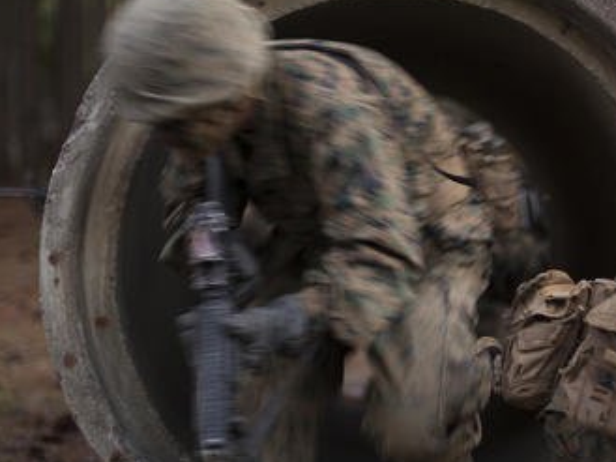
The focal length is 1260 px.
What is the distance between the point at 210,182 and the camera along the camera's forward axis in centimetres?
290

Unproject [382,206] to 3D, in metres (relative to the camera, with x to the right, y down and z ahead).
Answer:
(0.16, -0.05, 2.68)

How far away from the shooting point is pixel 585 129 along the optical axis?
483 cm

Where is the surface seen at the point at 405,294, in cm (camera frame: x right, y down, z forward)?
(21, 14, 269)

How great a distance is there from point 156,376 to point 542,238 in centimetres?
140

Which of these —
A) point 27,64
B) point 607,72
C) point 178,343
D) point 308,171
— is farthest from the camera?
point 27,64

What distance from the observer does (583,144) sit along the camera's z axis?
4999mm

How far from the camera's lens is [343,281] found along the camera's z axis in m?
2.64

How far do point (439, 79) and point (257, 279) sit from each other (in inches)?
110

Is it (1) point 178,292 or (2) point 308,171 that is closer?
(2) point 308,171

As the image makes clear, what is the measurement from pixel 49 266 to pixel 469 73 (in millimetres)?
2398

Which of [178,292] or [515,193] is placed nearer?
[515,193]

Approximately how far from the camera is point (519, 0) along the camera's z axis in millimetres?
4044

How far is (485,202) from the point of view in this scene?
3.25m

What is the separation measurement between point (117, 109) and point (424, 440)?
1.48 metres

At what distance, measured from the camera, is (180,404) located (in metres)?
4.39

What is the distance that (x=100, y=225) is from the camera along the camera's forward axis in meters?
3.87

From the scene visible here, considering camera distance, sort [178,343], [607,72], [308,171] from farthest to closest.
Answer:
[178,343] → [607,72] → [308,171]

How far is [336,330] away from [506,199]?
846 millimetres

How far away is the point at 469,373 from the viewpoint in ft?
9.42

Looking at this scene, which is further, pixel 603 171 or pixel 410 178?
pixel 603 171

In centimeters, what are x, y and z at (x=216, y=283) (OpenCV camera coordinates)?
(-19, 11, 263)

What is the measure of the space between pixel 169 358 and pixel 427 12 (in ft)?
5.17
